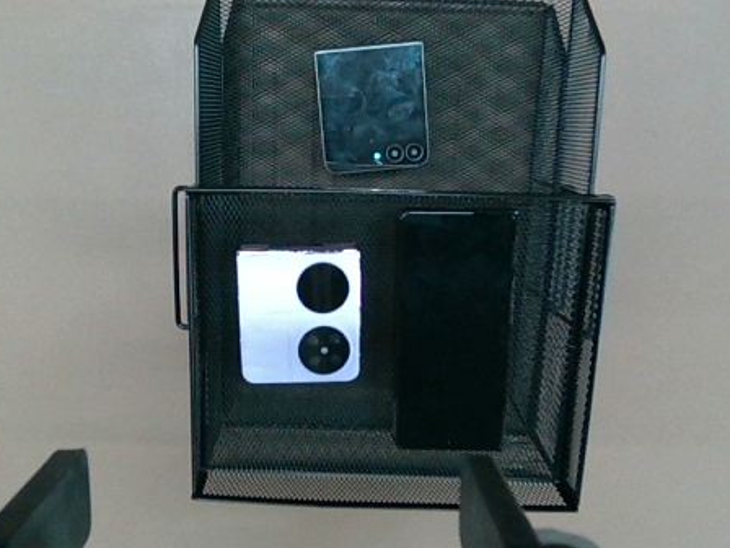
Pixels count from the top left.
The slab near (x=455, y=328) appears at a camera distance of 40.8 centimeters.
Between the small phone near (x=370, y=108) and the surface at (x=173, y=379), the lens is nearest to the small phone near (x=370, y=108).
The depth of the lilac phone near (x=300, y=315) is 38.5 centimeters.
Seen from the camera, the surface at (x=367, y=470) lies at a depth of 43.2 centimeters.
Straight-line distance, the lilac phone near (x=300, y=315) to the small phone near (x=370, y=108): 14.6 centimeters.
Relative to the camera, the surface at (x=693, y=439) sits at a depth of 58.2 centimeters.
